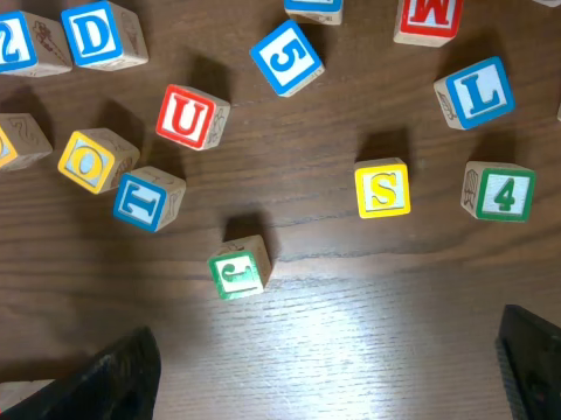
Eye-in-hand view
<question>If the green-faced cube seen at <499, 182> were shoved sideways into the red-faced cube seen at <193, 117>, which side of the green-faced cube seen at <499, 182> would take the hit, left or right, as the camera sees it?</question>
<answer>left</answer>
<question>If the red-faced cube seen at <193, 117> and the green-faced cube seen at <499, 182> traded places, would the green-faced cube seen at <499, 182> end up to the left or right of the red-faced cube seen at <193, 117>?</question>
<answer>left</answer>
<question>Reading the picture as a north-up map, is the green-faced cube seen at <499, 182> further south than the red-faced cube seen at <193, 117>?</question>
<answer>yes</answer>
